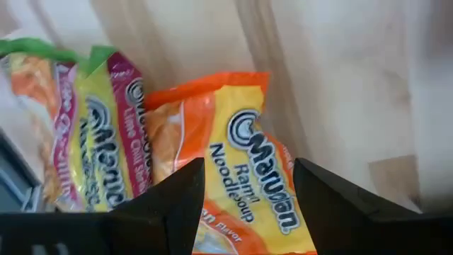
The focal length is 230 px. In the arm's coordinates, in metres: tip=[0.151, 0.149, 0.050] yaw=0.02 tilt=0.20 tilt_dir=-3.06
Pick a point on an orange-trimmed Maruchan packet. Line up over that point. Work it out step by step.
Orange-trimmed Maruchan packet: pixel (241, 176)
Where the gripper would land: (256, 149)
Offset right in the image: about -0.008 m
Offset up in the image: about -0.018 m
Image right, in the arm's axes = (cos(yaw), sin(yaw)) = (cos(0.02), sin(0.02)) = (1.000, 0.020)
Image up, in the arm's axes = (-sin(yaw), cos(yaw)) = (-0.020, 1.000)
Move = offset right * image right + offset up * image up = -0.008 * (1.000, 0.020) + (-0.018) * (-0.020, 1.000) = (-0.008, -0.018) m
Target = tip + move = (0.151, 0.149) + (-0.008, -0.018) = (0.143, 0.131) m
Length of the move = sqrt((-0.008)^2 + (-0.018)^2) = 0.01970 m
Lined up already (within 0.02 m)? 0.01970 < 0.02, so yes
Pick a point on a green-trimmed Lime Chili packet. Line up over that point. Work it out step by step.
Green-trimmed Lime Chili packet: pixel (93, 142)
Where the gripper would land: (256, 149)
Offset right in the image: about -0.090 m
Offset up in the image: about 0.004 m
Image right, in the arm's axes = (cos(yaw), sin(yaw)) = (cos(0.02), sin(0.02)) = (1.000, 0.020)
Image up, in the arm's axes = (-sin(yaw), cos(yaw)) = (-0.020, 1.000)
Move = offset right * image right + offset up * image up = -0.090 * (1.000, 0.020) + 0.004 * (-0.020, 1.000) = (-0.090, 0.002) m
Target = tip + move = (0.151, 0.149) + (-0.090, 0.002) = (0.061, 0.151) m
Length of the move = sqrt((-0.090)^2 + 0.002^2) = 0.090 m
Lined up already (within 0.02 m)? 0.090 >= 0.02, so no
